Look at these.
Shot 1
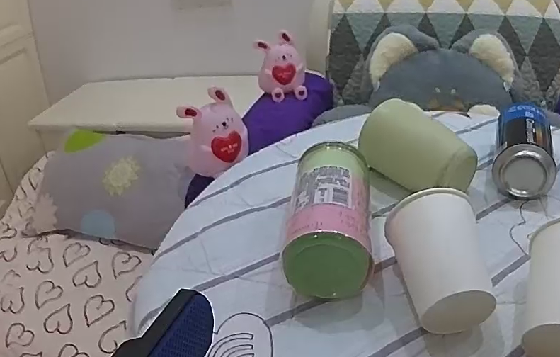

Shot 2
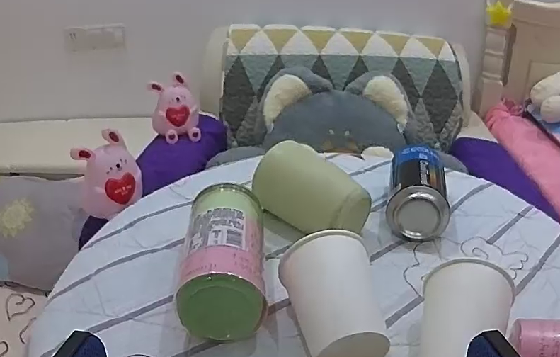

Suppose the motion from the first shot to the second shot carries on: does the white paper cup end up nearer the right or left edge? left
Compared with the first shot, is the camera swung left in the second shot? no
